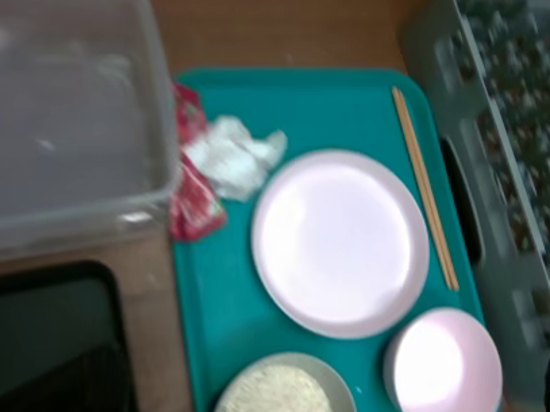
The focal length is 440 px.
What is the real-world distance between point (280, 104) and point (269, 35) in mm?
87

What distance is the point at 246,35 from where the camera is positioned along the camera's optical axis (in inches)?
19.44

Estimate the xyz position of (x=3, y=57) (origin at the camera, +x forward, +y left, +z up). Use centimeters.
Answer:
(42.3, 23.6, 13.1)

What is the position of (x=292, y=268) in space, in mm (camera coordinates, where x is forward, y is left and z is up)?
(430, -18, -61)

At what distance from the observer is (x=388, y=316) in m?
0.427

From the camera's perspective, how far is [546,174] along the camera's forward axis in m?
0.515

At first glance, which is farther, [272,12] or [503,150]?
[272,12]

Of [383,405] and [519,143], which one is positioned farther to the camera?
[519,143]

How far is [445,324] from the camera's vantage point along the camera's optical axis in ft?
1.355

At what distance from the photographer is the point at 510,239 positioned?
0.422 metres

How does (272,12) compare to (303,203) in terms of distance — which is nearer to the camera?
(303,203)

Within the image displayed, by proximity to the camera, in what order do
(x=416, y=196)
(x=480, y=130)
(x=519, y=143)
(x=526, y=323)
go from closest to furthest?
(x=526, y=323) < (x=480, y=130) < (x=416, y=196) < (x=519, y=143)

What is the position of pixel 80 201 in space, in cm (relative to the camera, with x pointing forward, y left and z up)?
(40.9, 16.7, 0.3)

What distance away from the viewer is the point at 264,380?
384 mm

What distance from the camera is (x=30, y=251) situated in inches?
15.17

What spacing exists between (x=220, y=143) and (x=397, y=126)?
21.4cm

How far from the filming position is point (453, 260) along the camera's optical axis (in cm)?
47.1

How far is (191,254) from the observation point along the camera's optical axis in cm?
41.5

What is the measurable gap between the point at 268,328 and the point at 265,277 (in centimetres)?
4.8

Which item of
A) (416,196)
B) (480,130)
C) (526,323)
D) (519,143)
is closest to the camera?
(526,323)

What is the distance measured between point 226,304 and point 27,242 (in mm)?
166

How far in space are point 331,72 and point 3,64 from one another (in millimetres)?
307

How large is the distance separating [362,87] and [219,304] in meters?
0.291
